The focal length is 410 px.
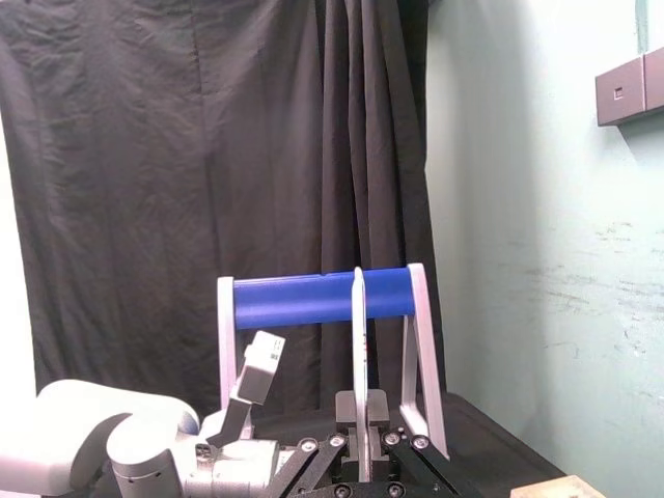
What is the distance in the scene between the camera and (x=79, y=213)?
51.05 inches

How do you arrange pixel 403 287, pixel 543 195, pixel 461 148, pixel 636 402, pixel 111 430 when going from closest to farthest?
1. pixel 111 430
2. pixel 403 287
3. pixel 636 402
4. pixel 543 195
5. pixel 461 148

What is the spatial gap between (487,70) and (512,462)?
92.8cm

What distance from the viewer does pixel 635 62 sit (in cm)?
62.6

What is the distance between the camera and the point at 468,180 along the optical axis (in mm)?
1191

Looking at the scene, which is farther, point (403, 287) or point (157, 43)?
point (157, 43)

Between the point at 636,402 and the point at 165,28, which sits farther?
the point at 165,28

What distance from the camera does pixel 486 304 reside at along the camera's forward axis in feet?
3.798

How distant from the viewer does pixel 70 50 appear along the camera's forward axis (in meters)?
1.285

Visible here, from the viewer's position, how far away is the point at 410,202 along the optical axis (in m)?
0.927

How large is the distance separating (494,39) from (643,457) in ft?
3.131

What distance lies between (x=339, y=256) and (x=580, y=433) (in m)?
0.676

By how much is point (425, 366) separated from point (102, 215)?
115.8 cm

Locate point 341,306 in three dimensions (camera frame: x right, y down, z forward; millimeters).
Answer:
(8, 72, 574)

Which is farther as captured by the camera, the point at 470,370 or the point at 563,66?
the point at 470,370

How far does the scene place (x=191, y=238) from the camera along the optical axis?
4.139ft

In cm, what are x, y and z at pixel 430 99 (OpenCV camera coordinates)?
(31.8, -53.0, 137.7)

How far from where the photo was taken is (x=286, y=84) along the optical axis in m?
1.218

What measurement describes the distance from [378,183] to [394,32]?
0.342 m

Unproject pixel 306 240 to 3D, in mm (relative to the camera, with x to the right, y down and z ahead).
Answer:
(-87, -45, 1204)

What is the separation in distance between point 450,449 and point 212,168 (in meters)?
1.007

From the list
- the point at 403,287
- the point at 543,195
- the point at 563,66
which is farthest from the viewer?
the point at 543,195

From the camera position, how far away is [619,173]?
71.2 cm
